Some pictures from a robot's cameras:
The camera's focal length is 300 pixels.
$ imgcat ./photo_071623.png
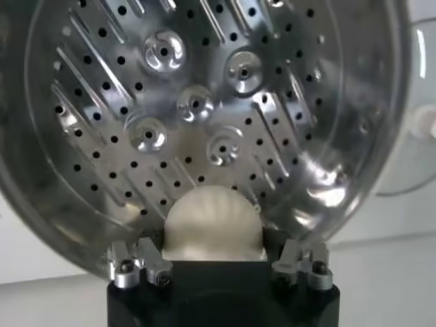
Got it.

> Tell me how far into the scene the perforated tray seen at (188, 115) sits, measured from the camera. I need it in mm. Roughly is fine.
About 269 mm.
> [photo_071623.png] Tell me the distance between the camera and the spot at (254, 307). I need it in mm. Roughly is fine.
About 134 mm.
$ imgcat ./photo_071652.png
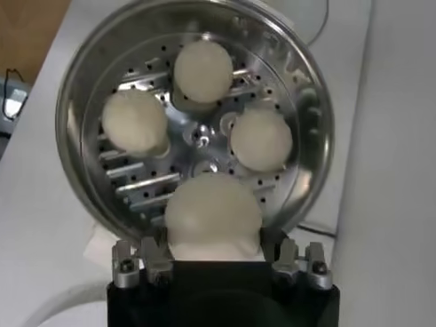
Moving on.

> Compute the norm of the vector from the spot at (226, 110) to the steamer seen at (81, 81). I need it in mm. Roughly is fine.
About 179 mm.
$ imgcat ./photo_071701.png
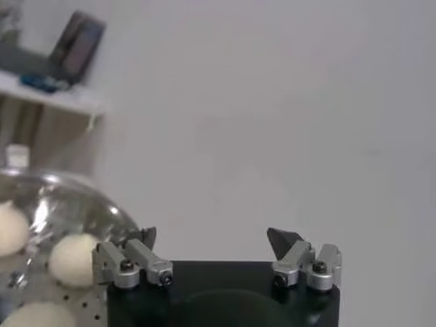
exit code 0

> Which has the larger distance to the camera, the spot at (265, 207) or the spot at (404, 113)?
The spot at (265, 207).
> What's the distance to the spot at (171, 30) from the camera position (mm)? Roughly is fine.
About 750 mm.
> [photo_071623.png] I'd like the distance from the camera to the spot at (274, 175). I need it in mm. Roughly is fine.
About 307 mm.
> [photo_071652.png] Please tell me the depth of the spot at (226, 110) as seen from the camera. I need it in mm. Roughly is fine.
About 390 mm.
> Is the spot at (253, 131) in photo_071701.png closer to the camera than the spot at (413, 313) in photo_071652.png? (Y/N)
N.
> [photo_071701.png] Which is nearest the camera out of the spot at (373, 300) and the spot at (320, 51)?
The spot at (373, 300).
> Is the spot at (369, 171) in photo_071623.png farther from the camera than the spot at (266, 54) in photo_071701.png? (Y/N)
N.
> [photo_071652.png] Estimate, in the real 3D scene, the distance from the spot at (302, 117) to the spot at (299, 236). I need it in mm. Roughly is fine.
About 247 mm.
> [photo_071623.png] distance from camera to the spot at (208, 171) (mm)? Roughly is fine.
About 294 mm.
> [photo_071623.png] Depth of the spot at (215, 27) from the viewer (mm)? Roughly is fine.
About 246 mm.
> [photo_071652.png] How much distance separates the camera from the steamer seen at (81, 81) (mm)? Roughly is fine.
About 315 mm.
